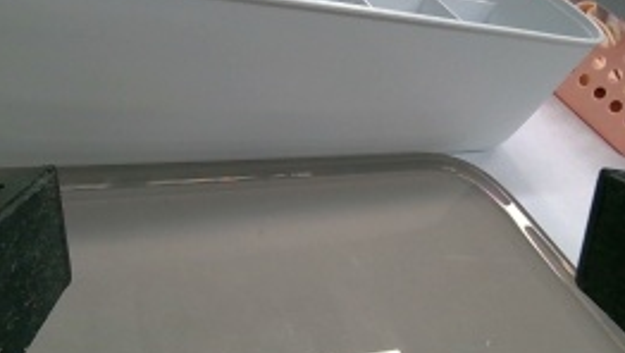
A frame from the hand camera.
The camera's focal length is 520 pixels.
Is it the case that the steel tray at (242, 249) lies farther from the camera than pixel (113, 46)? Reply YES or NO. YES.
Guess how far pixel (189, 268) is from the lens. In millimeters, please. 167
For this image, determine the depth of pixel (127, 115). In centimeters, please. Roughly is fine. 17
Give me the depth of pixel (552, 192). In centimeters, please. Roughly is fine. 30
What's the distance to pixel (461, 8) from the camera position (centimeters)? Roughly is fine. 31
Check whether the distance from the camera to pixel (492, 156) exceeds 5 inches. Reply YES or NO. YES.
